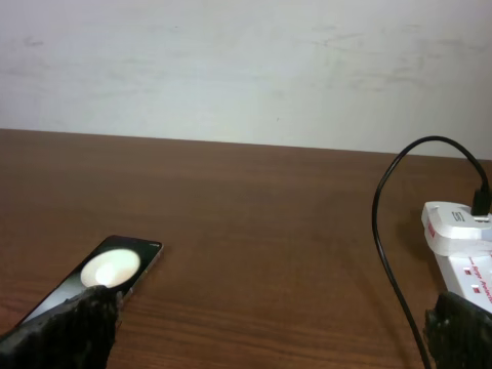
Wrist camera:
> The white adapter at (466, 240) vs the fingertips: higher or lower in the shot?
higher
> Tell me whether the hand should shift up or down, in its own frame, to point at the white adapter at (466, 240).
down
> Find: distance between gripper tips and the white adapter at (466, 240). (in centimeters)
29.4 centimeters
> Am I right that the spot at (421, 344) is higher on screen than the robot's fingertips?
no
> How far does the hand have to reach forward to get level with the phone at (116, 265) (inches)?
8.0 inches
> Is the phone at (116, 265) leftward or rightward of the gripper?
left
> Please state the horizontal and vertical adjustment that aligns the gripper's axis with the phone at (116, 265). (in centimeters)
16.6 centimeters left / 14.9 centimeters down
